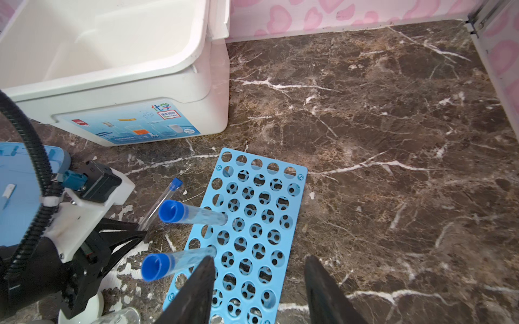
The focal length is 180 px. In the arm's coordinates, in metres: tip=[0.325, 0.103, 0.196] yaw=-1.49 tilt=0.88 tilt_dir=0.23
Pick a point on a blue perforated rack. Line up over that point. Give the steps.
Blue perforated rack: at (280, 196)
Spot straight below the gripper: (275, 253)
Offset right in the image: about 0.010 m
Offset up in the image: about 0.063 m
Image right, in the arm's axes = (cos(yaw), sin(yaw)) = (cos(-1.49), sin(-1.49)) = (0.081, -0.997)
Image up, in the arm's axes = (-sin(yaw), cos(yaw)) = (0.997, 0.081)
Move = offset right * image right + offset up * image up = 0.010 * (0.081, -0.997) + 0.063 * (0.997, 0.081) = (0.064, -0.005) m
New position = tip + move = (0.325, 0.103) + (0.064, -0.005) = (0.389, 0.098) m
Length of the move = sqrt(0.064^2 + (-0.005)^2) = 0.064 m
Already lined up (within 0.02 m)? 0.064 >= 0.02, so no
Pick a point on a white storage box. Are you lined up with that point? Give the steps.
White storage box: at (140, 92)
Spot straight below the gripper: (275, 253)
Offset right in the image: about -0.154 m
Offset up in the image: about 0.176 m
Image right, in the arm's axes = (cos(yaw), sin(yaw)) = (cos(-1.49), sin(-1.49)) = (0.081, -0.997)
Image up, in the arm's axes = (-sin(yaw), cos(yaw)) = (0.997, 0.081)
Move = offset right * image right + offset up * image up = -0.154 * (0.081, -0.997) + 0.176 * (0.997, 0.081) = (0.163, 0.168) m
New position = tip + move = (0.325, 0.103) + (0.163, 0.168) = (0.488, 0.271) m
Length of the move = sqrt(0.163^2 + 0.168^2) = 0.234 m
Lined up (within 0.02 m)? 0.234 >= 0.02, so no
